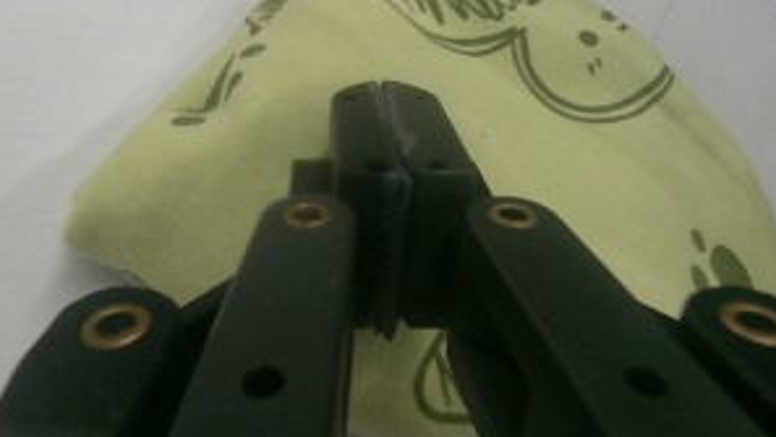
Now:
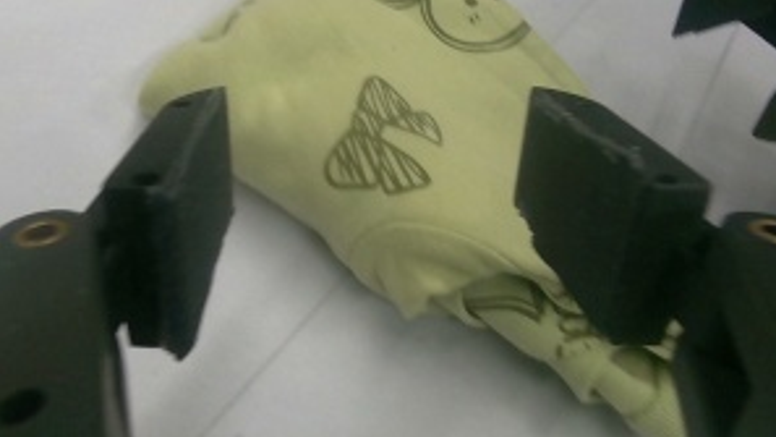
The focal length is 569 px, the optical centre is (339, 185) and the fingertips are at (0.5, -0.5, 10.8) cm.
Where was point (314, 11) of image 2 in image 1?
[357, 63]
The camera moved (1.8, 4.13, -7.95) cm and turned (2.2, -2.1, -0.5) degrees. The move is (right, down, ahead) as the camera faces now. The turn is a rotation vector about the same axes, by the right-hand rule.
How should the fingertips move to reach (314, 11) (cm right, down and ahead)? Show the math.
Match in image 1: (357, 63)
Lens distortion: small
With the camera's turn undone = (357, 63) rotated by (-2.2, 2.1, 0.5) degrees = (379, 86)
Parallax in y = 86 - 11 = 75 px
Pixels from centre = 86 - 185 = -99 px
Depth = (focal length * move down - pixels from centre * move ahead) / parallax = (569 * 4.13 - (-99) * (-7.95)) / 75 = (2349.97 - 787.05) / 75 = 1562.92 / 75 = 20.8 cm
Right of the camera = (x - centre x) * depth / focal length = (314 - 339) * 20.8 / 569 = -0.9 cm
Down from the camera = (y - centre y) * depth / focal length = (11 - 185) * 20.8 / 569 = -6.4 cm
From the fingertips = (right, down, depth) - fingertips = (-0.9, -6.4, 20.8) - (0.5, -0.5, 10.8) = (-1.4, -5.9, 10.0) cm
Is that point where the fingertips would close? no
